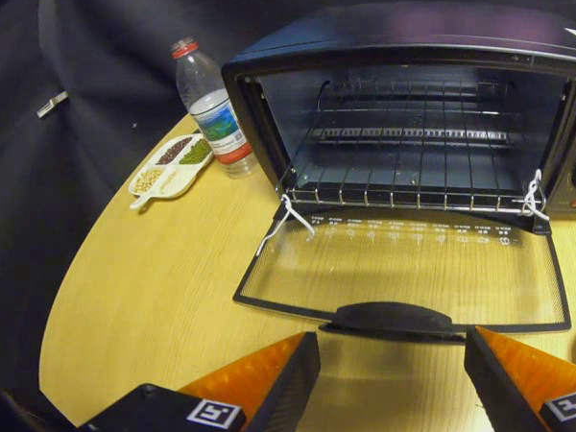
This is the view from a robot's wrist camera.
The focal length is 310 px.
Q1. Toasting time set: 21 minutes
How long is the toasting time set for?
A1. 21 minutes

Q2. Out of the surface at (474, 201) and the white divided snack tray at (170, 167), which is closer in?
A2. the surface at (474, 201)

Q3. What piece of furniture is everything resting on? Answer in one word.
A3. Table

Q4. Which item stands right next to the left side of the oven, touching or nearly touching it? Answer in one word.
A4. Bottle

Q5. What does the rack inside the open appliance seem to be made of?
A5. It seems to be made of metal wire.

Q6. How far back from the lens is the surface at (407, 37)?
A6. roughly 16.3 centimetres

